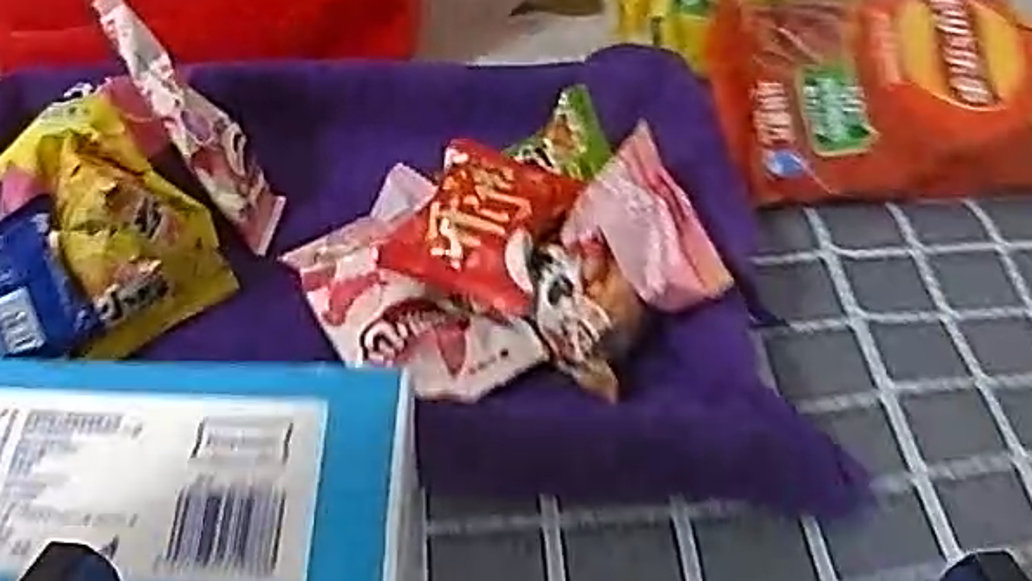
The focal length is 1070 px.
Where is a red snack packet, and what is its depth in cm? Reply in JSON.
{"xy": [493, 207], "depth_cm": 38.1}
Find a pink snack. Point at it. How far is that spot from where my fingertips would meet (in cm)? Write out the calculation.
Where the fingertips would meet: at (541, 562), depth ≈ 12.9 cm
Pink snack: at (628, 207), depth ≈ 37.0 cm
Forward = object depth - fingertip depth = 37.0 - 12.9 = 24.1 cm
Right of the fingertips ≈ 3.2 cm
Down from the fingertips ≈ -5.8 cm
Straight-line distance = √(forward² + right² + down²) = √(24.1² + 3.2² + (-5.8)²) = 25.0 cm
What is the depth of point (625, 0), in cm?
54.7
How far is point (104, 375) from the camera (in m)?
0.304
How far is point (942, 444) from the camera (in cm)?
35.9
